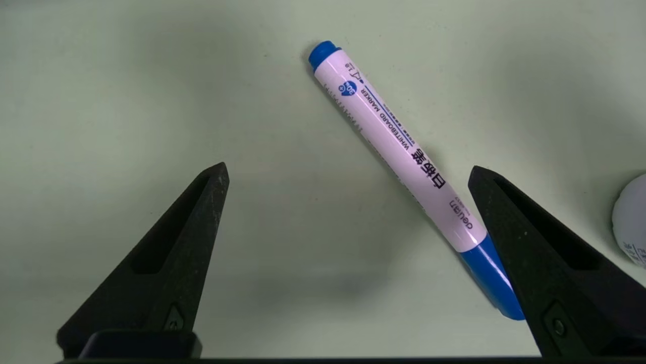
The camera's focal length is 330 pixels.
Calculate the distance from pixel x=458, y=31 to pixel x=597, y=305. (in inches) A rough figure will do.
5
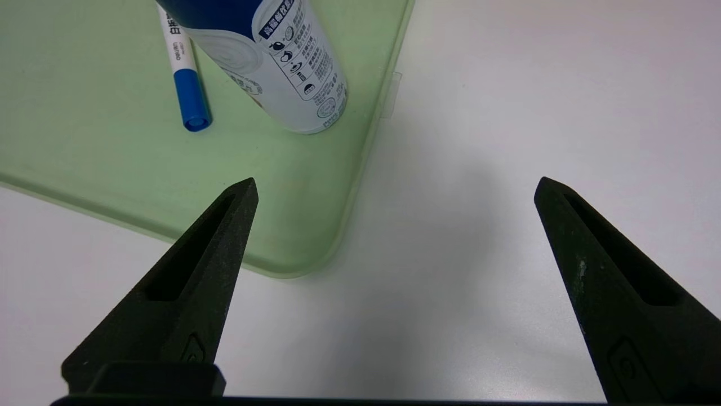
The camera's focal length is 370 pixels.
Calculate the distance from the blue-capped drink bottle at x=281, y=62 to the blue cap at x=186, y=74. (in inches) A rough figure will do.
5
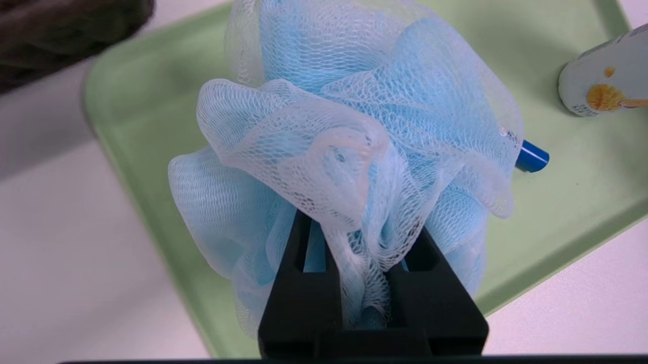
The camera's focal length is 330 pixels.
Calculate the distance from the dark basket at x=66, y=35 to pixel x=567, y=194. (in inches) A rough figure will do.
13
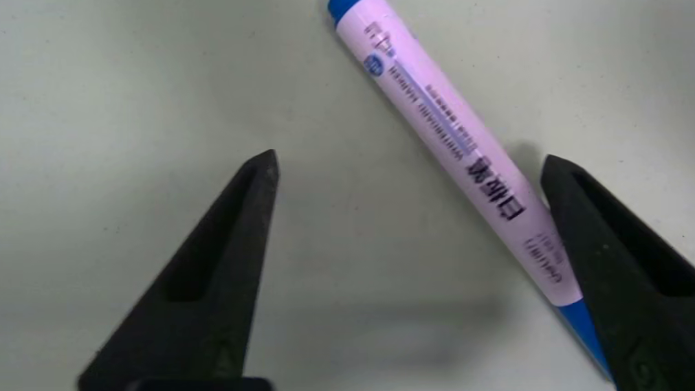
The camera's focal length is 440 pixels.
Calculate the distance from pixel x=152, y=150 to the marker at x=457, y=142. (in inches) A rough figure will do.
4
